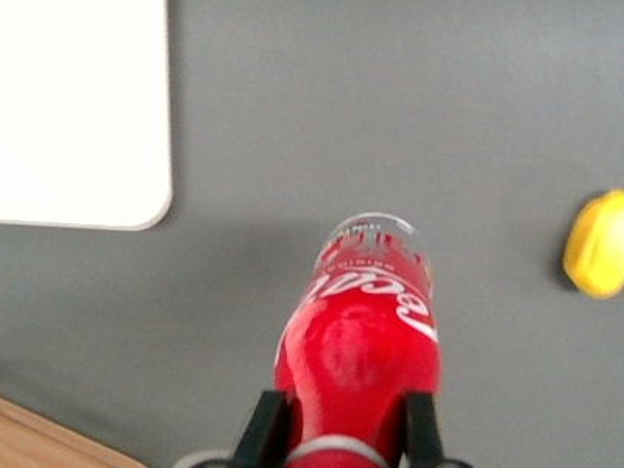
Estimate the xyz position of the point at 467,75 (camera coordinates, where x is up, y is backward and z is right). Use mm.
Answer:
(121, -445, 118)

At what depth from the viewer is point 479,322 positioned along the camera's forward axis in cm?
49.4

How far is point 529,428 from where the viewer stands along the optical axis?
514mm

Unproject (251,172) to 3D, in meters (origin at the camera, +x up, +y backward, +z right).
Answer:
(0.049, -0.481, -0.046)

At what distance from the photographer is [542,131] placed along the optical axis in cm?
44.9

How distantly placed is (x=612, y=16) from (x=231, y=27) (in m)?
0.28

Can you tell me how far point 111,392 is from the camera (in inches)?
21.35

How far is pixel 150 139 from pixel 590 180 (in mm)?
347

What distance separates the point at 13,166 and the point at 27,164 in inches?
0.45

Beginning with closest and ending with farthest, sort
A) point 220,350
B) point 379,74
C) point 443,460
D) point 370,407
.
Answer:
1. point 443,460
2. point 370,407
3. point 379,74
4. point 220,350

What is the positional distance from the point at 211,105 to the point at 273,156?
6.1 centimetres

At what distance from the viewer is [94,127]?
1.583 ft

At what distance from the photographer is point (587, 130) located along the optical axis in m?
0.45

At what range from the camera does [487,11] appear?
1.416ft

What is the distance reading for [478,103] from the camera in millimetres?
449

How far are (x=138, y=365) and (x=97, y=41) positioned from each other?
0.27 meters

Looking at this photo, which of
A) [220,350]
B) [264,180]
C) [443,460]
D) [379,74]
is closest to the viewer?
[443,460]

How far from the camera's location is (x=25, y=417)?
542 millimetres

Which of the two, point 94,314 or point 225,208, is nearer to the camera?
point 225,208

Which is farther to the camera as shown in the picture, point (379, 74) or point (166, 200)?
point (166, 200)

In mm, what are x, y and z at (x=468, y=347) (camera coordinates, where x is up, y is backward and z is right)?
(-96, -501, 133)

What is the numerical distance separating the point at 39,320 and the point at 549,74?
461 mm

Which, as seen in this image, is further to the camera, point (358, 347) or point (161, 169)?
point (161, 169)
